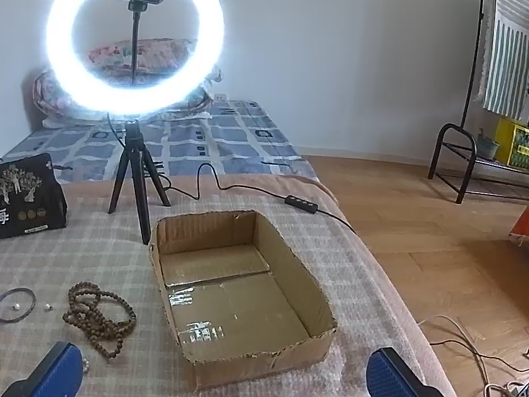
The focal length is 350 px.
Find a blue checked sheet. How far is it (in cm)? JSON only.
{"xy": [239, 138], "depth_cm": 113.0}
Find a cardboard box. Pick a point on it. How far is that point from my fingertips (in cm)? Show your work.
Where the fingertips would meet: pixel (223, 340), depth ≈ 12.9 cm
Cardboard box: pixel (248, 311), depth ≈ 43.5 cm
Forward = object depth − fingertip depth = 43.5 − 12.9 = 30.6 cm
Right of the fingertips ≈ 3.4 cm
Down from the fingertips ≈ 4.8 cm
Straight-line distance = √(forward² + right² + down²) = √(30.6² + 3.4² + 4.8²) = 31.2 cm
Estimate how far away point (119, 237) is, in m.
0.577
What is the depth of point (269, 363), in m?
0.328
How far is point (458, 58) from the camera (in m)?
1.542
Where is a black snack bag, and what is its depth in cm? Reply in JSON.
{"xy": [9, 198], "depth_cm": 53.3}
